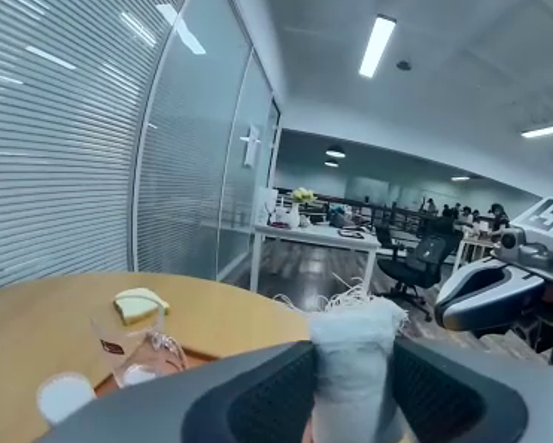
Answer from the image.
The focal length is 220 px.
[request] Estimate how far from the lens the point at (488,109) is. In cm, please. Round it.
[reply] 255cm.
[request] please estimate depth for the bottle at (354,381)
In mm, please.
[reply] The bottle at (354,381) sits about 91mm away.
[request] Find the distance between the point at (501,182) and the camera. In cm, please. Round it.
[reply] That's 273cm.
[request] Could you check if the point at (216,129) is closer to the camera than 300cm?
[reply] yes
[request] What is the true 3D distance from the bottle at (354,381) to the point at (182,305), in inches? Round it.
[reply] roughly 23in
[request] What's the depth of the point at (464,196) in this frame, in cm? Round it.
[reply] The camera is 344cm from the point at (464,196).
